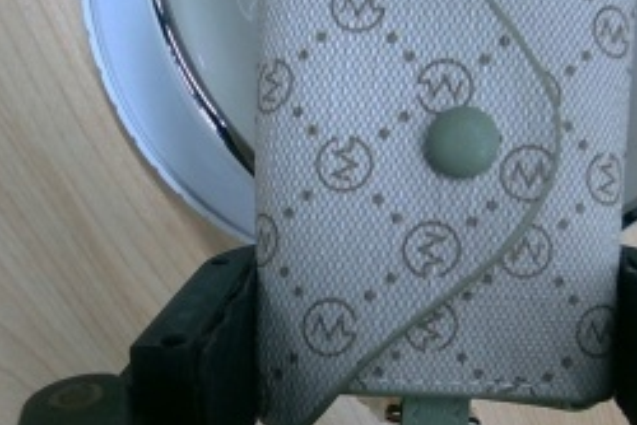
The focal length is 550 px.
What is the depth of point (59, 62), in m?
0.159
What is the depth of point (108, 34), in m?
0.151
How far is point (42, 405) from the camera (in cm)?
6.4
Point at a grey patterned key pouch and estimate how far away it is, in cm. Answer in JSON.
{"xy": [439, 237], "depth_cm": 8.3}
